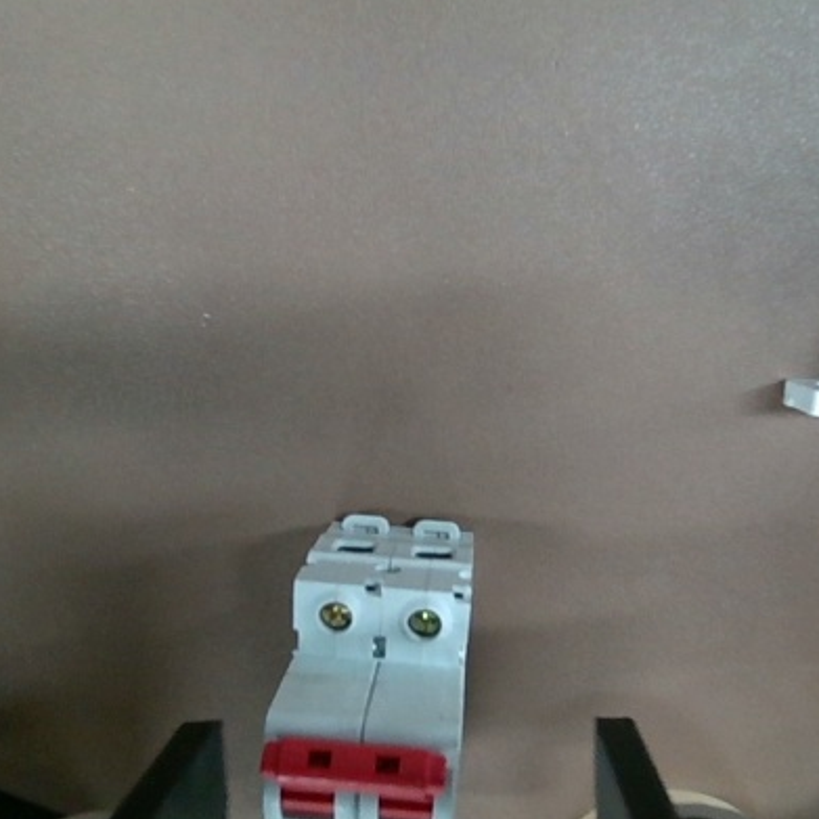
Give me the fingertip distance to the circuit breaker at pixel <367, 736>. roughly 2.3 centimeters
